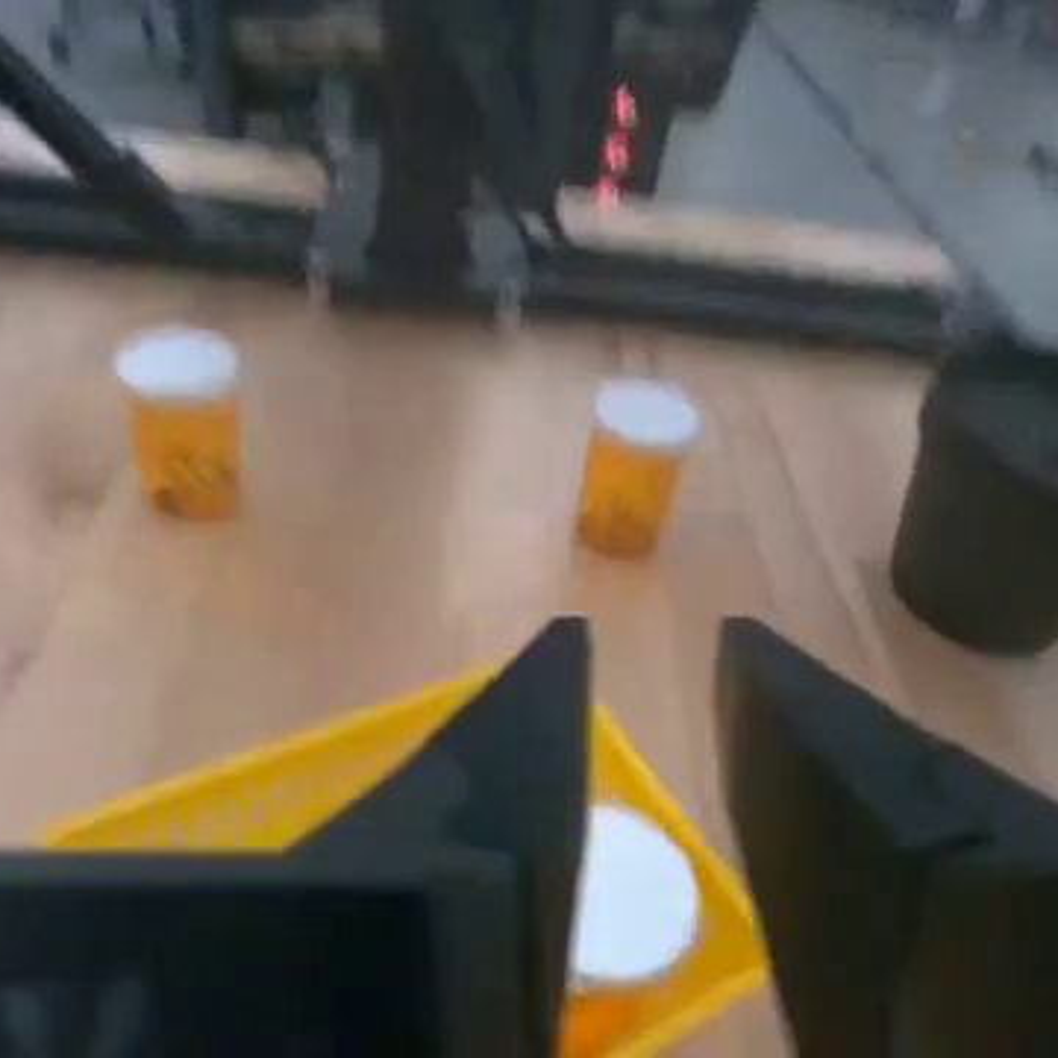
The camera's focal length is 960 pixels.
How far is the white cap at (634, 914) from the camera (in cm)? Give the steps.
Physical span: about 4.2 cm
Endpoints: (634, 812), (634, 983)
Span in the image = 983 - 812 = 171 px
Depth = focal length * physical span / span in the image = 960 * 4.2 / 171 = 23.6 cm
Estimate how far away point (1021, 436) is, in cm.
38.9
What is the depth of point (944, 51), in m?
4.676
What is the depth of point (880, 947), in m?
0.065
